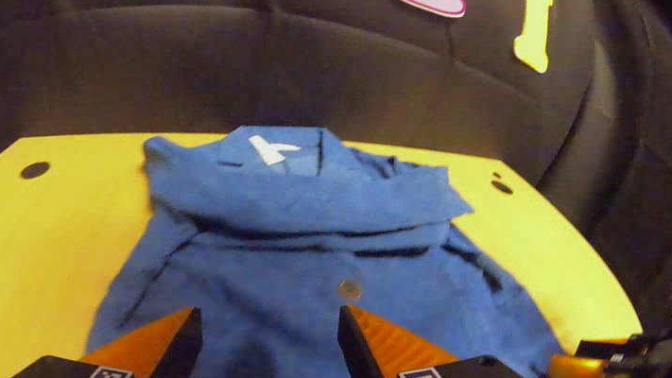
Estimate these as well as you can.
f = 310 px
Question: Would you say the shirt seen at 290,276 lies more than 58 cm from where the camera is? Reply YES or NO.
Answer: NO.

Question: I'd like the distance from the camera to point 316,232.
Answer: 29.6 cm.

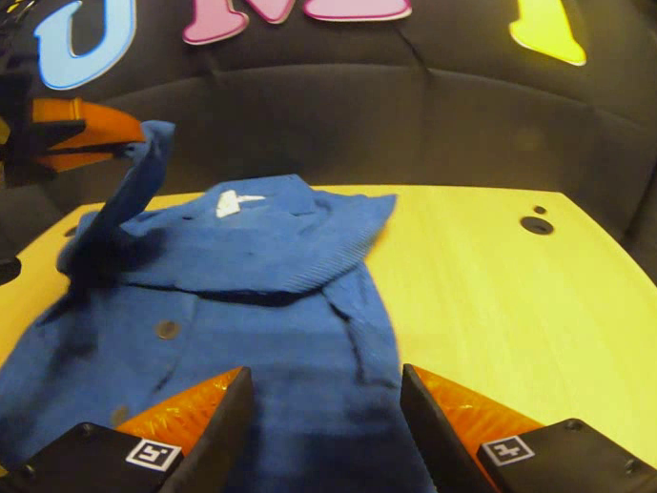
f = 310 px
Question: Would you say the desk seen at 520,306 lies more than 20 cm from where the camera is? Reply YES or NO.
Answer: YES.

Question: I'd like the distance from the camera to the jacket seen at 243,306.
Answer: 27.2 cm.

